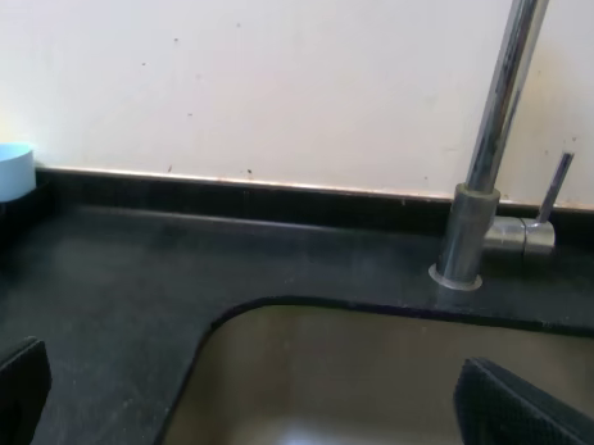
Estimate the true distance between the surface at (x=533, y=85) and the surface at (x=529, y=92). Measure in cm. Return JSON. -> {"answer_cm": 0.8}
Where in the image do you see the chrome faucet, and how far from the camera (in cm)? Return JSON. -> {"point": [492, 141], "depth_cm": 36.8}
